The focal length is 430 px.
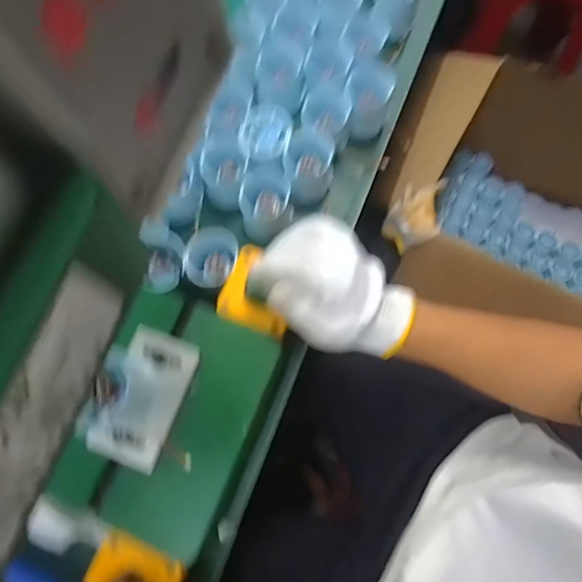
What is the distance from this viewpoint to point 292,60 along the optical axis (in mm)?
495

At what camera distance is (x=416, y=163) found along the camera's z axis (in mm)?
848

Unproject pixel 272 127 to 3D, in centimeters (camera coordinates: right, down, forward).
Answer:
(-2.0, -17.7, 46.6)

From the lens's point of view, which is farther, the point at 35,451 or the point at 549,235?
the point at 549,235

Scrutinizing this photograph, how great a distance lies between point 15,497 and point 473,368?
1.302 feet

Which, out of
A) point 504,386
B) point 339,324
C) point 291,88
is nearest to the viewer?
point 339,324

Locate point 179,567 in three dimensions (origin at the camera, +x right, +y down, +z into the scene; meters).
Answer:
(-0.089, 0.220, 0.342)

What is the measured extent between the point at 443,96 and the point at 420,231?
0.329 m

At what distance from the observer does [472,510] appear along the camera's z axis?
40.6 centimetres

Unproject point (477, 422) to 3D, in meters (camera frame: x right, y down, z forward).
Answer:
(0.239, 0.168, 0.552)

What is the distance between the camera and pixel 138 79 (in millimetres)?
127

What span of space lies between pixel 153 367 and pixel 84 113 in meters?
0.295

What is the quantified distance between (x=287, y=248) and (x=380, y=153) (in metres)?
0.238

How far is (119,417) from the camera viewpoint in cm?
35.5

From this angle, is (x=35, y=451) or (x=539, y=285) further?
(x=539, y=285)

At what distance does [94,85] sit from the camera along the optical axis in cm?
10.7

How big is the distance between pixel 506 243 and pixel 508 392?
79.6cm

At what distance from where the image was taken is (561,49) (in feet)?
5.025

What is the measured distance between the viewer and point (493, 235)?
1.108 meters

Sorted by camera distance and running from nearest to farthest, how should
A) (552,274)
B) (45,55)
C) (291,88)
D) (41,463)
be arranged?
(45,55)
(41,463)
(291,88)
(552,274)

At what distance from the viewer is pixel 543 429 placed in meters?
0.561

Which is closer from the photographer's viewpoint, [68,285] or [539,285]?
[68,285]

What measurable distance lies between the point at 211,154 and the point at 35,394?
16.06 inches
